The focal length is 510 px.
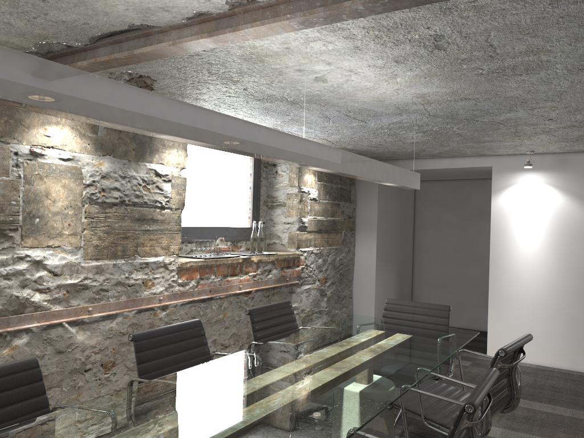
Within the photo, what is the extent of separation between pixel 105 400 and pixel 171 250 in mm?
1822

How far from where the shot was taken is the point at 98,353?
3109 mm

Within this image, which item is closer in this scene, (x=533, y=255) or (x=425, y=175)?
(x=533, y=255)

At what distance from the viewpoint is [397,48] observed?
2202 millimetres

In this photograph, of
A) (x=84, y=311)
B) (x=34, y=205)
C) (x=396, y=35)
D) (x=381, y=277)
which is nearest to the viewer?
(x=396, y=35)

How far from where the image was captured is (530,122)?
3.66 meters

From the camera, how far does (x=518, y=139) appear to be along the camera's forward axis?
4.38 meters

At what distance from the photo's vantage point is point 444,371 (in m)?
3.33

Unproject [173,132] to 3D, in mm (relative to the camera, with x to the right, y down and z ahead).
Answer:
(-352, -259, 1506)

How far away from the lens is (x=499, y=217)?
211 inches

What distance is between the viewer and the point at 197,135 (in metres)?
1.59

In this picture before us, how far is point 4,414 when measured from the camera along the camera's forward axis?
1761mm

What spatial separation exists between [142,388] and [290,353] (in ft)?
2.72

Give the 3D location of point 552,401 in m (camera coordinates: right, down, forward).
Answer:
(2.10, 1.47, 4.07)

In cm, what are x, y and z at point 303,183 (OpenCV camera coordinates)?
(12, -36, 514)

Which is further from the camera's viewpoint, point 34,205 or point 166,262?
point 166,262

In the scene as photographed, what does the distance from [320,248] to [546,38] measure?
3665mm

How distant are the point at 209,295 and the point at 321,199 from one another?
201cm

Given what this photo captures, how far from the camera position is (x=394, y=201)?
6551 millimetres

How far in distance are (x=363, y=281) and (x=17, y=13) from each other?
16.0 ft

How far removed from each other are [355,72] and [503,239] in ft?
11.4

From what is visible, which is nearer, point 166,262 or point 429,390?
point 429,390

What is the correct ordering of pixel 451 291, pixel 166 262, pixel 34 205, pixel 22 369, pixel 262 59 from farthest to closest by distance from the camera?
pixel 451 291
pixel 166 262
pixel 34 205
pixel 262 59
pixel 22 369
